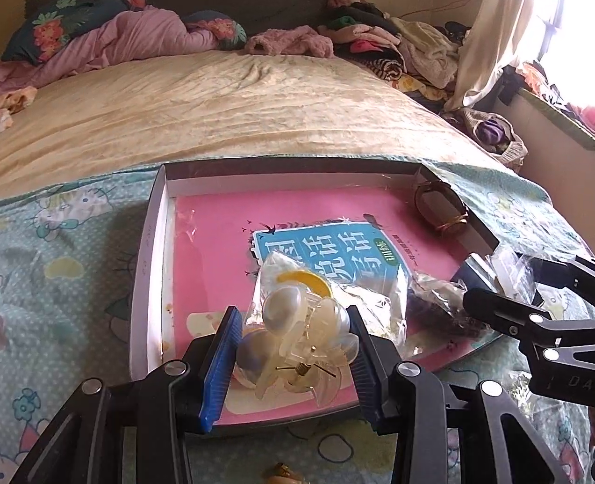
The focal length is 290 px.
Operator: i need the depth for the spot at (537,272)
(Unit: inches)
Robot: ~6.1 in
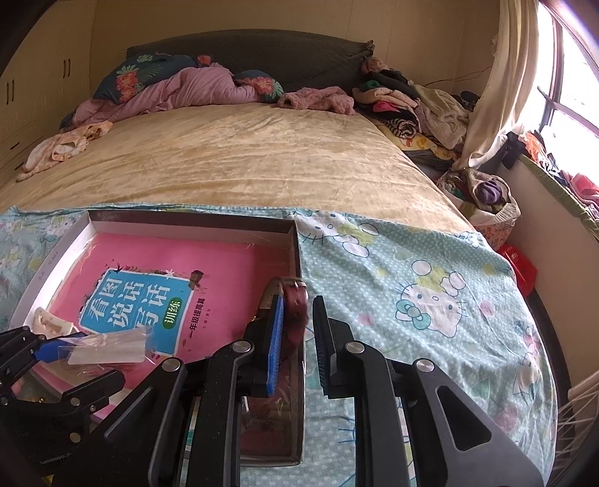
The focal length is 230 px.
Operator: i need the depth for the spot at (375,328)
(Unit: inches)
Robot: ~7.8 in
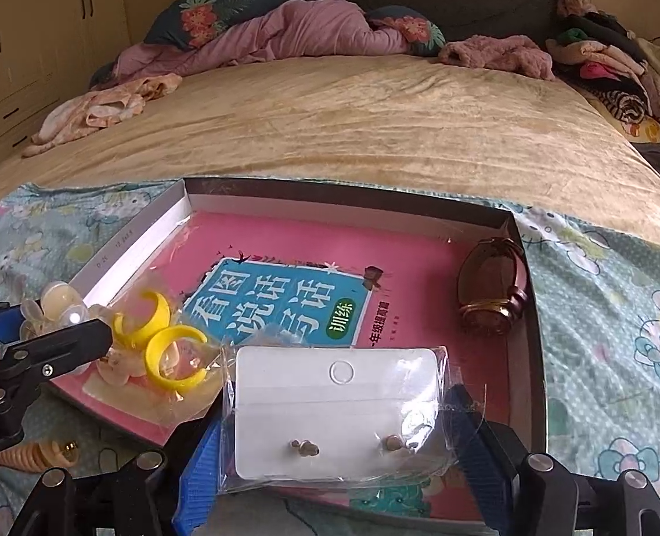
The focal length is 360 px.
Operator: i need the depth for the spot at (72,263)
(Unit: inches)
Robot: ~11.1 in
